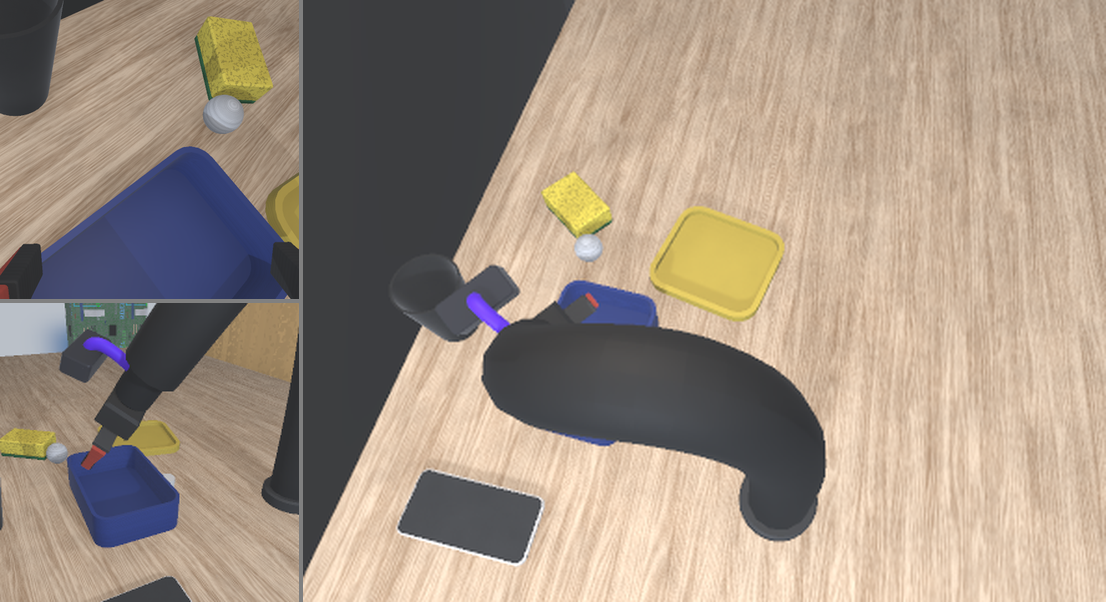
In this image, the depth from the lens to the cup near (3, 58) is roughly 0.155 m.
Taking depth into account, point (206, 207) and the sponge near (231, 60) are 0.158 m apart.
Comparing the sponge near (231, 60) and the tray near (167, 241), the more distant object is the sponge.
